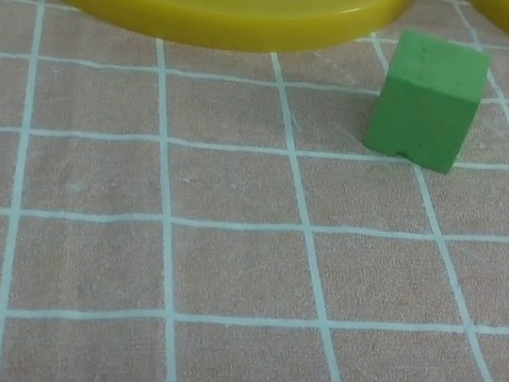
Width across the green cube located at (434, 91), please.
(a) 0.35 m
(b) 0.16 m
(c) 0.03 m
(d) 0.07 m
Answer:
c
What depth would a depth sensor at the camera report for the green cube located at (434, 91)?
(a) 0.21 m
(b) 0.60 m
(c) 0.42 m
(d) 0.30 m
Answer:
d
